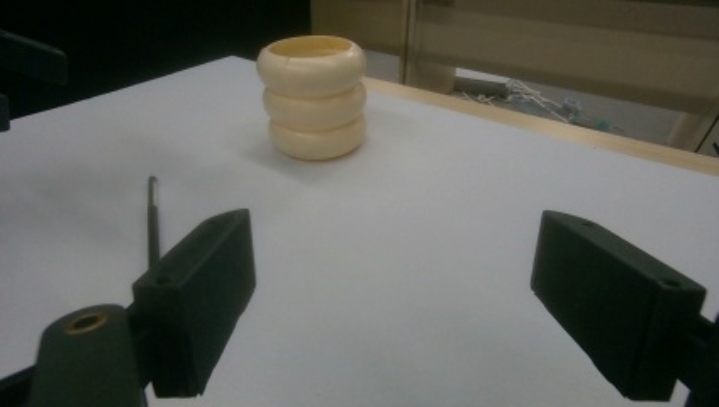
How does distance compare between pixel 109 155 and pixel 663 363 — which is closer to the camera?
pixel 663 363

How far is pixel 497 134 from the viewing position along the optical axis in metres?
0.41

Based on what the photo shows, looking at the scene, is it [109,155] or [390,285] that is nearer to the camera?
[390,285]

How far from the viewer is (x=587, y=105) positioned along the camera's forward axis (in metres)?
2.01

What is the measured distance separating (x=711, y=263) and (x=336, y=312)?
25.8 centimetres

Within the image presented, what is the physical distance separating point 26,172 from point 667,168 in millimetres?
619

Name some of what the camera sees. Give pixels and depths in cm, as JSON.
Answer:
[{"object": "holder", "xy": [314, 95], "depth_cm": 32.5}, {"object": "brush", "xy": [153, 219], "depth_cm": 29.1}]

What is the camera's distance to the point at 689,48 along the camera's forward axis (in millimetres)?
1163

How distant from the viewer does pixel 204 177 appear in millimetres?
348

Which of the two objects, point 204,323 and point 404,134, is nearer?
point 204,323

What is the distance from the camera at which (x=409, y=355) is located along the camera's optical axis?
0.20m

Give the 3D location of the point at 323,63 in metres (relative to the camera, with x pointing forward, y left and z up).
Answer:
(0.313, 0.031, 0.119)

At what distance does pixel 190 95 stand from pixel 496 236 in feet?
1.45

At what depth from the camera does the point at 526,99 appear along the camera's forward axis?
7.082 ft

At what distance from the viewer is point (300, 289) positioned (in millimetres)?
241

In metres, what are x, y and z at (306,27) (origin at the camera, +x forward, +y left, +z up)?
(1.262, 0.182, 0.603)

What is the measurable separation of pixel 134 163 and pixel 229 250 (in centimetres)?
35.1

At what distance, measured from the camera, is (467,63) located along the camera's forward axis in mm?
1578
